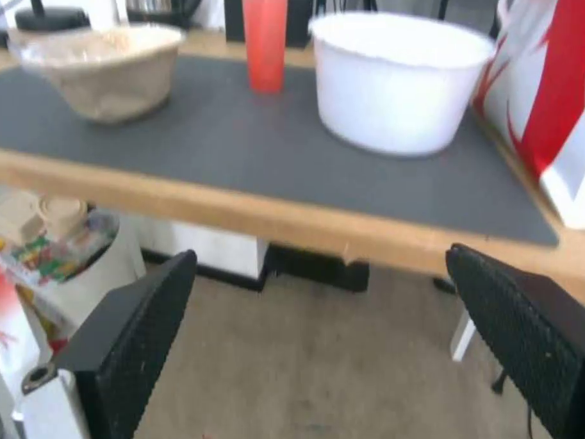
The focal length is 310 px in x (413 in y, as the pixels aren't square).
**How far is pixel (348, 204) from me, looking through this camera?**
about 29.8 cm

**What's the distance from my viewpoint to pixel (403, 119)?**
about 34.8 cm

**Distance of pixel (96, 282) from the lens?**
about 96.2 cm

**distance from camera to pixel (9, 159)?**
about 32.4 cm

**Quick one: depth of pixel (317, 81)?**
about 41.4 cm

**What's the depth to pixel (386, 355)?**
about 111.9 cm

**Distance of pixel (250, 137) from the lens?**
about 39.1 cm

